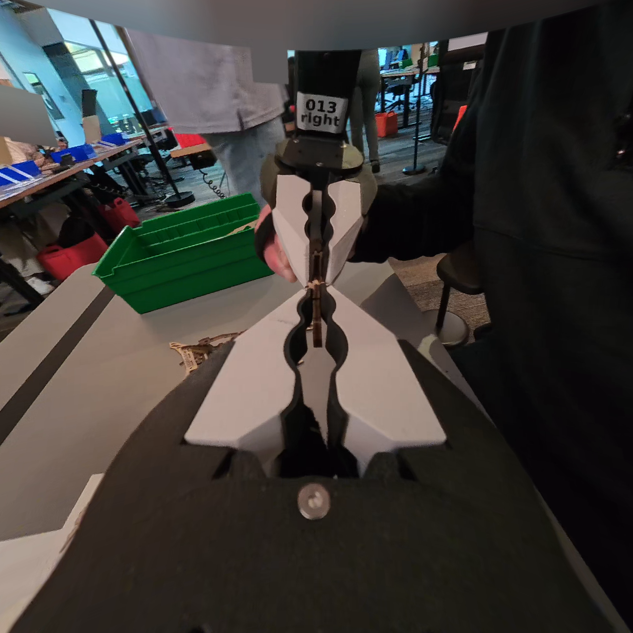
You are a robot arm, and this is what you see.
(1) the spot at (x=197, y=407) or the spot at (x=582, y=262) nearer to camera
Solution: The spot at (x=197, y=407)
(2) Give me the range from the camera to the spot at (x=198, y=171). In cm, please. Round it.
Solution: ~472 cm
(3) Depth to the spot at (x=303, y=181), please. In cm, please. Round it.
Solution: ~20 cm
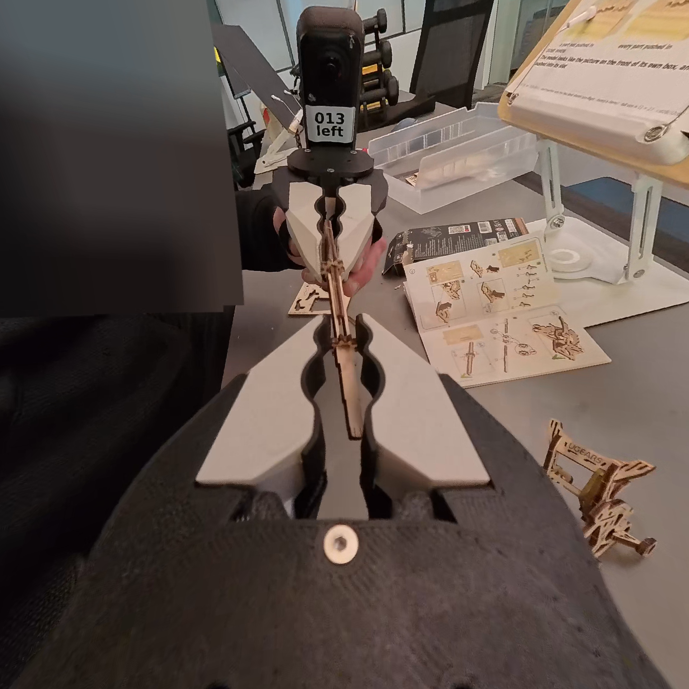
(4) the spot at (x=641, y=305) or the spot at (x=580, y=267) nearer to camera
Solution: The spot at (x=641, y=305)
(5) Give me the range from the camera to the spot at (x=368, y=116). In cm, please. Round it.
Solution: ~110 cm
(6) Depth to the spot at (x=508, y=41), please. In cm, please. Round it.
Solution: ~370 cm
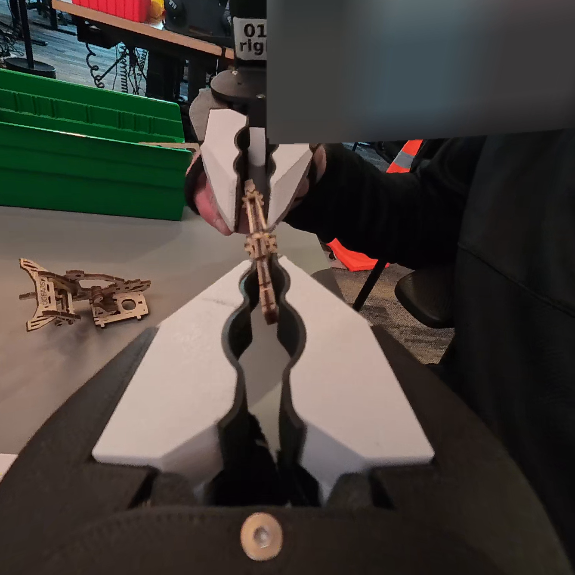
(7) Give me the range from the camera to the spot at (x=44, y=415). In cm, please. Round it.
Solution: ~23 cm
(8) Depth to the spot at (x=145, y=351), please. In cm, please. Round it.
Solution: ~8 cm
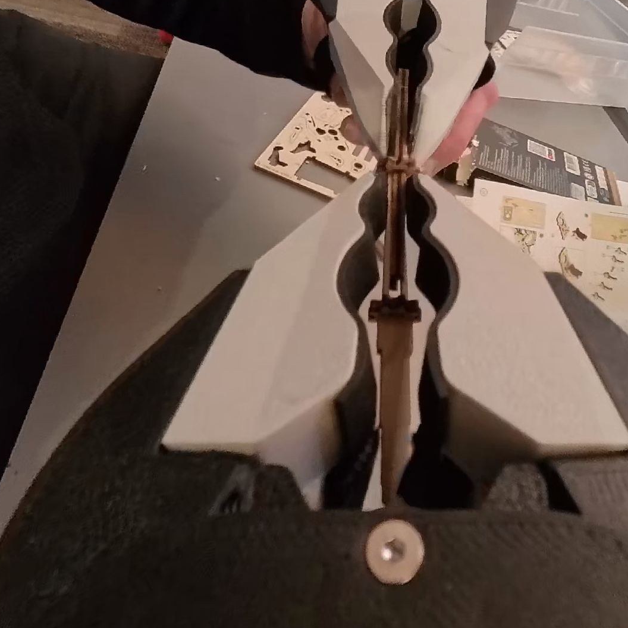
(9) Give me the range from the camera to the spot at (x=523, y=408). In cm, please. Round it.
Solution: ~7 cm
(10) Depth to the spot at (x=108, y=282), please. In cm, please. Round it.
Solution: ~32 cm
